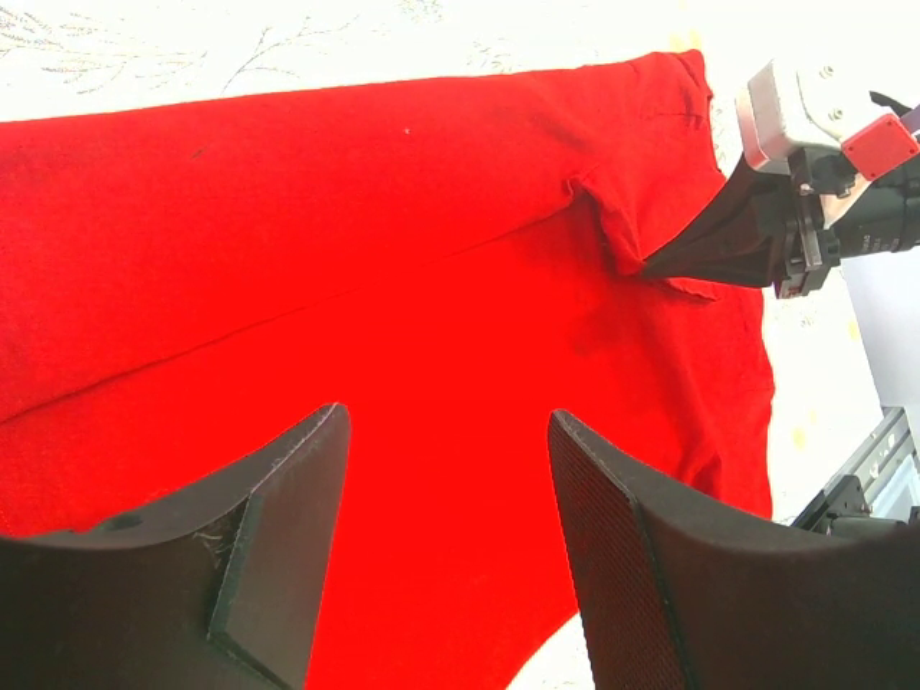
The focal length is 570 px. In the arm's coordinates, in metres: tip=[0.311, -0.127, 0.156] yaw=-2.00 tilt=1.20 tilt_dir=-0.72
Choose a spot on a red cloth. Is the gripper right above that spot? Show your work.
Red cloth: pixel (410, 252)
Spot straight below the gripper: (271, 442)
Error right in the image ≈ 0.069 m
Error up in the image ≈ 0.107 m
Image right, in the arm's axes = (cos(yaw), sin(yaw)) = (cos(-2.00), sin(-2.00)) = (-0.416, -0.909)
Image up, in the arm's axes = (-sin(yaw), cos(yaw)) = (0.909, -0.416)
Move = error right × image right + error up × image up = 0.069 × (-0.416, -0.909) + 0.107 × (0.909, -0.416) = (0.069, -0.107) m
New position = tip + move = (0.311, -0.127) + (0.069, -0.107) = (0.380, -0.234) m
Distance to move = √(0.069² + (-0.107)²) = 0.127 m
Lined up (within 0.02 m)? 0.127 ≥ 0.02, so no
